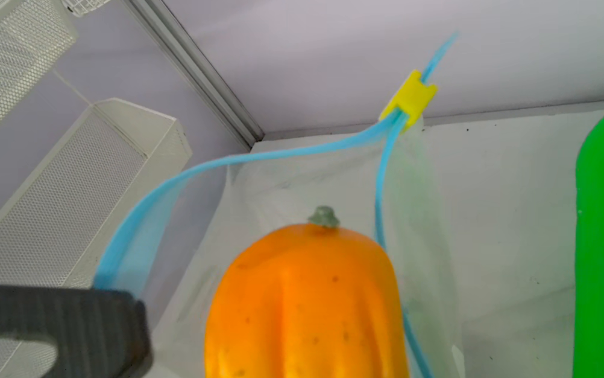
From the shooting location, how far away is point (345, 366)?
71 millimetres

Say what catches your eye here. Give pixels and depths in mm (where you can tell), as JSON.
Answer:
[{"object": "yellow slider", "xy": [408, 99]}, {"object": "orange-yellow ribbed toy vegetable", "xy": [305, 354], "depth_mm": 72}]

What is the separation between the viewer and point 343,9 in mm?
460

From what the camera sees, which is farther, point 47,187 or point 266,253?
point 47,187

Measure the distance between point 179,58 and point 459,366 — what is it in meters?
0.539

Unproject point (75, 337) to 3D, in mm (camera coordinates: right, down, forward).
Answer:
(-47, 29, 85)

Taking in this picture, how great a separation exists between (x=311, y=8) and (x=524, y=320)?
37.5 cm

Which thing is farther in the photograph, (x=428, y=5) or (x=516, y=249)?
(x=428, y=5)

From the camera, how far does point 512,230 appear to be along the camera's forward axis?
37.0cm

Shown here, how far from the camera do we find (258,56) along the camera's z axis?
1.920 feet

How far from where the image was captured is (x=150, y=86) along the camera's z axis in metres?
0.595

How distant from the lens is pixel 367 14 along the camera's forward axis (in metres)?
0.453

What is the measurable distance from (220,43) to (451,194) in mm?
390

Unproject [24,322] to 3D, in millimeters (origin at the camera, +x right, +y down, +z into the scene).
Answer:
(-57, 25, 84)

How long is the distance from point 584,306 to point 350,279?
20.9 centimetres

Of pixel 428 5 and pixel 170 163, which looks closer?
pixel 428 5

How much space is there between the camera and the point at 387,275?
0.270 ft

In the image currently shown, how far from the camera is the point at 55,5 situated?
1.177ft
